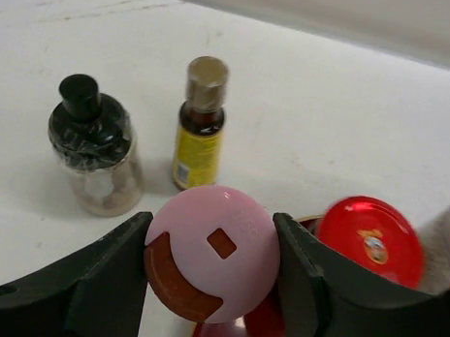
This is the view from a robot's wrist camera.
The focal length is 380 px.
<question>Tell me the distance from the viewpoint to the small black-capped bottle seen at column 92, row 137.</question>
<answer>0.261 m</answer>
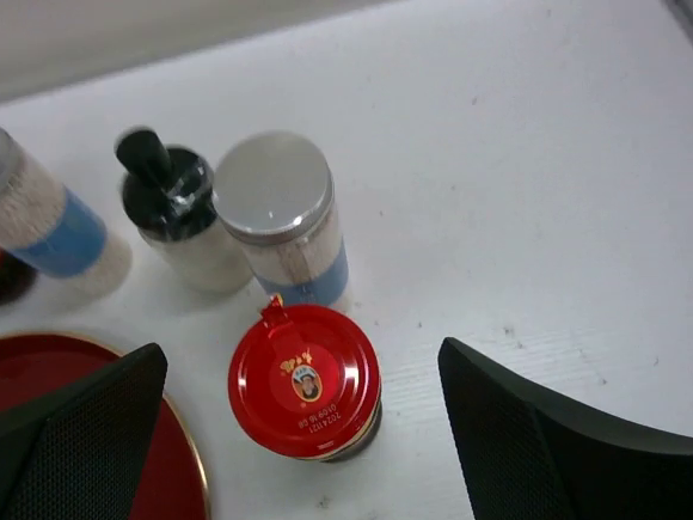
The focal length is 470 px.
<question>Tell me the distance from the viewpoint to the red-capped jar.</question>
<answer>0.200 m</answer>
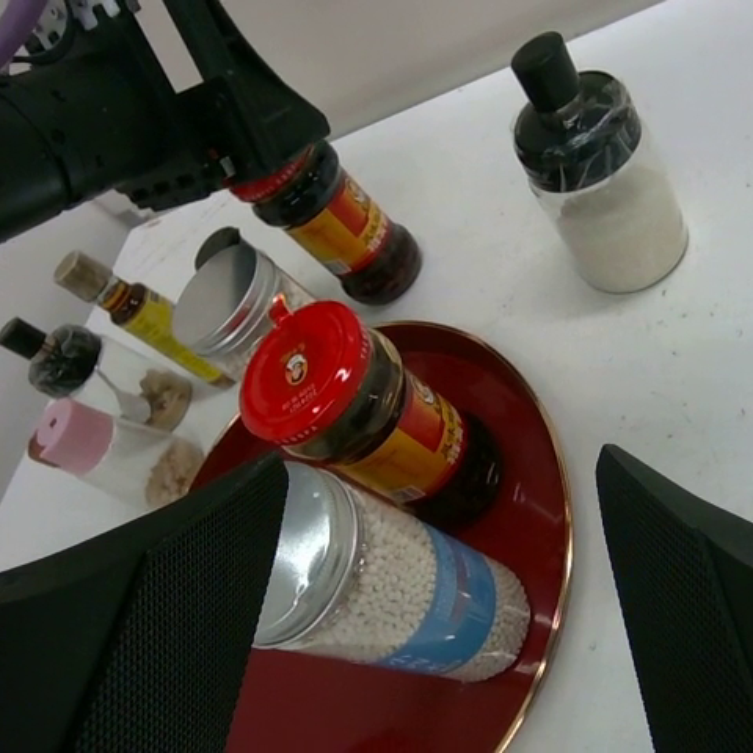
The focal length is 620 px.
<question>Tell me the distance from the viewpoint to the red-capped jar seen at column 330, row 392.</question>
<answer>0.240 m</answer>
